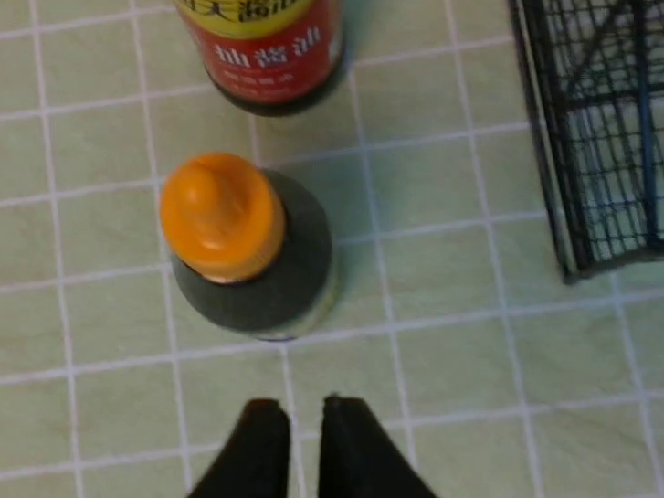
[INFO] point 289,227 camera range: 24.9 cm
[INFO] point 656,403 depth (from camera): 34.8 cm
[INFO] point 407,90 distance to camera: 37.6 cm
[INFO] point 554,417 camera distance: 34.8 cm
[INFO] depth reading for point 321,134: 37.4 cm
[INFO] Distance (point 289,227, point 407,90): 15.0 cm
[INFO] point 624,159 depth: 36.5 cm
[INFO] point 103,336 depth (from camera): 36.1 cm
